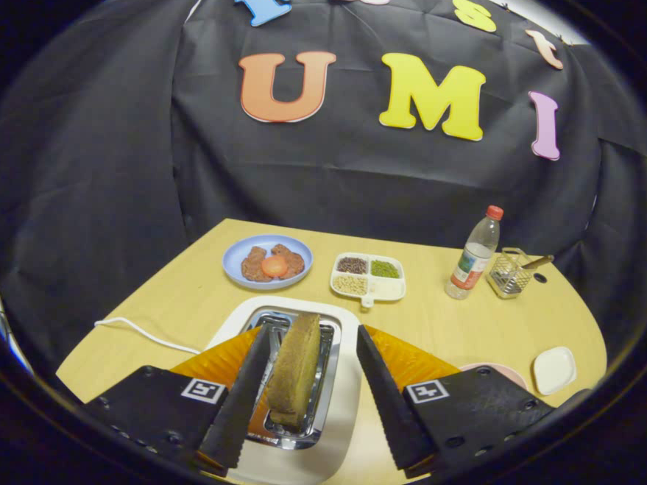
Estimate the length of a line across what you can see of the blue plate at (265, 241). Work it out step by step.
Physical size: about 20.7 cm
Opposite edges: (222, 262), (312, 262)
Size in the image = 312 - 222 = 90 px
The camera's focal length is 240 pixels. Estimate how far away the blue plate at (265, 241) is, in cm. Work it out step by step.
Distance = focal length * physical size / size in the image = 240 * 20.7 / 90 = 55.2 cm
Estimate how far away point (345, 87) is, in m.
0.614
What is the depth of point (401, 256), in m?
0.615
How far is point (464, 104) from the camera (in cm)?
57.6
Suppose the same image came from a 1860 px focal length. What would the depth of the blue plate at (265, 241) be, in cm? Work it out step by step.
Distance = focal length * physical size / size in the image = 1860 * 20.7 / 90 = 427.8 cm
